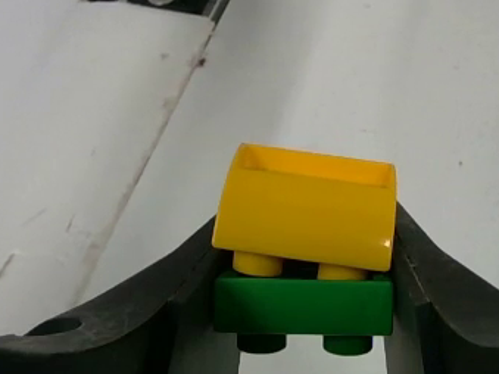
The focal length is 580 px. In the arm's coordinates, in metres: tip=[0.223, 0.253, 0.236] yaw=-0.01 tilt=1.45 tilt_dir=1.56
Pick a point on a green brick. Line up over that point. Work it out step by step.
Green brick: pixel (252, 305)
Spot straight below the gripper: (315, 214)
Error right in the image ≈ -0.010 m
Error up in the image ≈ -0.032 m
Image right, in the arm's axes = (cos(yaw), sin(yaw)) = (cos(-0.01), sin(-0.01)) = (1.000, -0.010)
Image up, in the arm's axes = (-sin(yaw), cos(yaw)) = (0.010, 1.000)
Move = error right × image right + error up × image up = -0.010 × (1.000, -0.010) + (-0.032) × (0.010, 1.000) = (-0.010, -0.032) m
New position = tip + move = (0.223, 0.253) + (-0.010, -0.032) = (0.213, 0.221) m
Length of the move = √((-0.010)² + (-0.032)²) = 0.034 m
Lined up before the move (within 0.02 m)? 0.034 ≥ 0.02, so no
